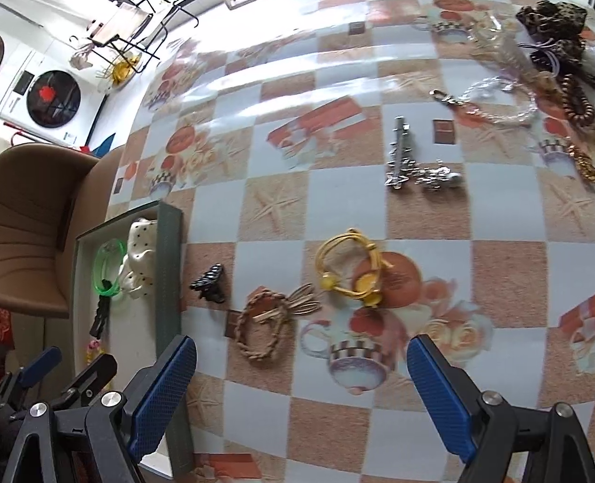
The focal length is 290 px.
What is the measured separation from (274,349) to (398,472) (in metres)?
0.147

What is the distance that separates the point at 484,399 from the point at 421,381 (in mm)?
31

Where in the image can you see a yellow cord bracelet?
(351,274)

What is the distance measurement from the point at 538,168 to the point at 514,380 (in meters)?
0.169

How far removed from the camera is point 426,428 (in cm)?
16.5

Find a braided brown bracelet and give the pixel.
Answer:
[261,323]

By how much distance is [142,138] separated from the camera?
0.382m

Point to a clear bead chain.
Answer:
(492, 99)

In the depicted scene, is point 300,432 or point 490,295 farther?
point 300,432

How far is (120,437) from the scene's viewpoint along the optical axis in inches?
2.07

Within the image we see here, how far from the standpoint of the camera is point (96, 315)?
33.4 cm

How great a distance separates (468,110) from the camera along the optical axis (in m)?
0.206

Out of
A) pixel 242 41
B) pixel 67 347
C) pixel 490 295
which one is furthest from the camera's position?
pixel 67 347

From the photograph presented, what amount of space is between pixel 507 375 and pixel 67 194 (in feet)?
3.650

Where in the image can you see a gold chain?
(584, 165)

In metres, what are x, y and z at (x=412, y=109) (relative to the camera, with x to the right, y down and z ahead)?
(0.102, -0.120, 0.227)

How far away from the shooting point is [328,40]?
0.928 feet

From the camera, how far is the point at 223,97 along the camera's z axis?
32.7cm

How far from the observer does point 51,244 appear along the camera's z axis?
2.371 ft

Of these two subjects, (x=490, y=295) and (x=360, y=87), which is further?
(x=360, y=87)

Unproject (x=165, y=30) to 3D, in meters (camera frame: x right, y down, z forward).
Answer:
(-1.050, -1.719, 1.698)
